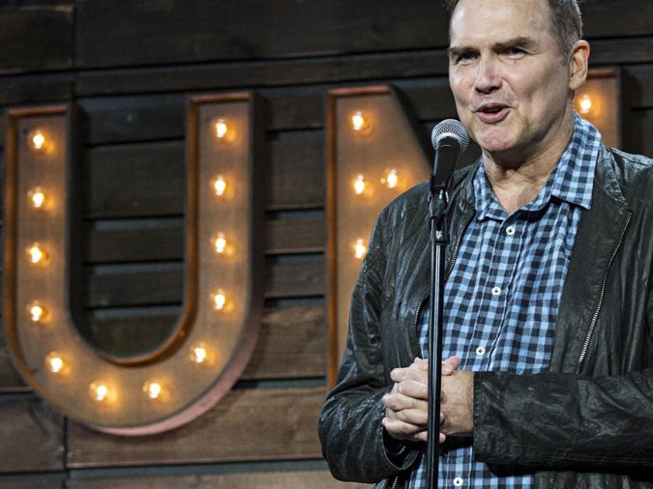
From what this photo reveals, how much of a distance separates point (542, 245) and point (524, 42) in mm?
339

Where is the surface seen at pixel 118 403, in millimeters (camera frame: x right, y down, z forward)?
(-698, 534, 9621)

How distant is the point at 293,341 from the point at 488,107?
5.00 m

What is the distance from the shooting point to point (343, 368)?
199 inches

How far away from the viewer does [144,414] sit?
9570 millimetres

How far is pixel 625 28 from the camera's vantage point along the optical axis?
9.50m

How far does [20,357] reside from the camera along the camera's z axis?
9768 mm

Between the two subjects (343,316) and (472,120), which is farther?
(343,316)

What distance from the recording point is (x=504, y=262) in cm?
467

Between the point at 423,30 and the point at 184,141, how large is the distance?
3.17 ft

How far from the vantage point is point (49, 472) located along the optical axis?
9.87m

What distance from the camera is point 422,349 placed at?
4.62 meters

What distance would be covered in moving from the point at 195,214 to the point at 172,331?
0.44 m

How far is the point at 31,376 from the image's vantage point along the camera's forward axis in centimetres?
970

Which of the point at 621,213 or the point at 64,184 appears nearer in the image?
the point at 621,213

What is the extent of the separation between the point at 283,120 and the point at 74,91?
828mm

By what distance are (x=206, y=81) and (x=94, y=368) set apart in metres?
1.12

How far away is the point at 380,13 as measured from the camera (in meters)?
9.88

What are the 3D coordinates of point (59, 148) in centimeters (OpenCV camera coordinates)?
(-94, -34, 1008)

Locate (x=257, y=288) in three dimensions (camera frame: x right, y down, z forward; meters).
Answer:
(-0.23, 0.15, 9.65)

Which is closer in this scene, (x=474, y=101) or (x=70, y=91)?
(x=474, y=101)
